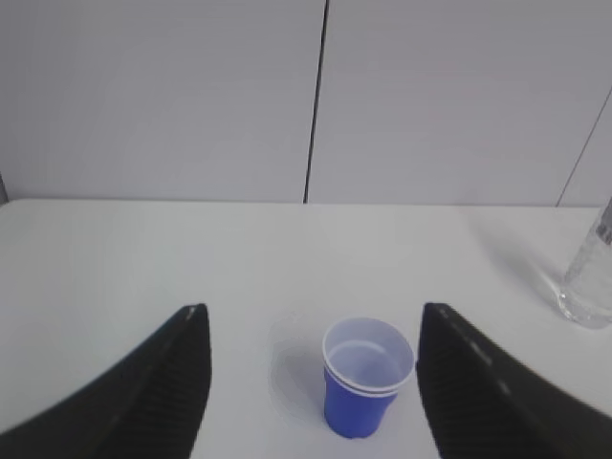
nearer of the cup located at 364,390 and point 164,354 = Point 164,354
